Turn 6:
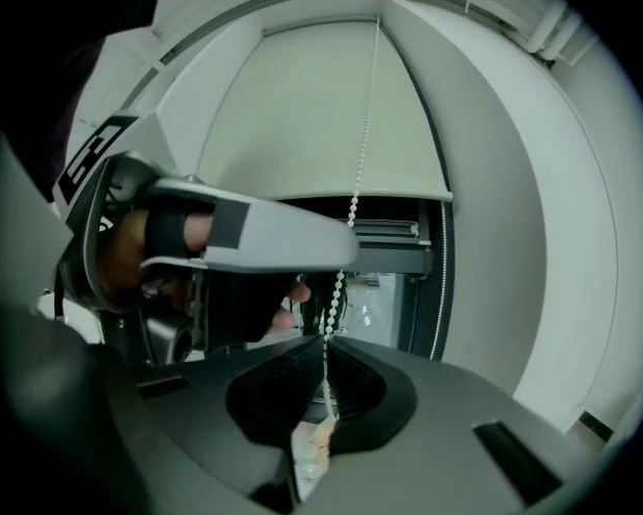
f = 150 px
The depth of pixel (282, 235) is seven centimetres.
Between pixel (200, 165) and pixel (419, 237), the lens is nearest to pixel (419, 237).
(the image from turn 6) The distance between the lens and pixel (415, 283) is forty-four centimetres.
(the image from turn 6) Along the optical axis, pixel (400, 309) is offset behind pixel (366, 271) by eighteen centimetres.
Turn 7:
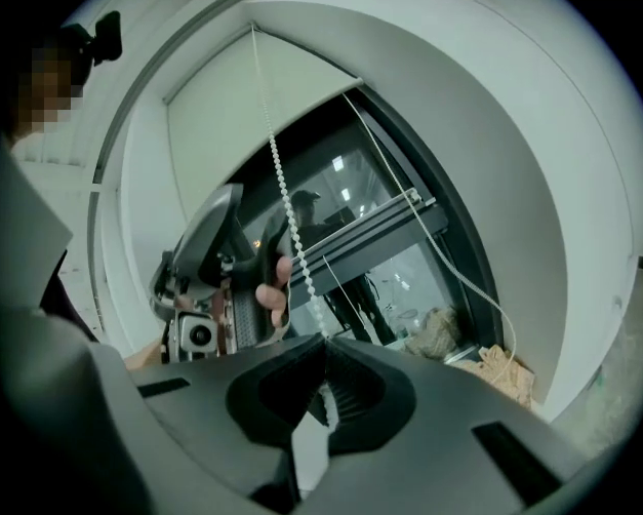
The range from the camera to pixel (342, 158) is forty-three centimetres.
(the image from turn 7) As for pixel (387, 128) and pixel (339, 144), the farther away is pixel (339, 144).
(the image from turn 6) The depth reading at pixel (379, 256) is thirty-eight centimetres.
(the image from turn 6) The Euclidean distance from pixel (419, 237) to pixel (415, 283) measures seventeen centimetres.
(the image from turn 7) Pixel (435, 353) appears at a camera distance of fifty-two centimetres.
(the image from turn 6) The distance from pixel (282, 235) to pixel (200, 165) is sixty-five centimetres.
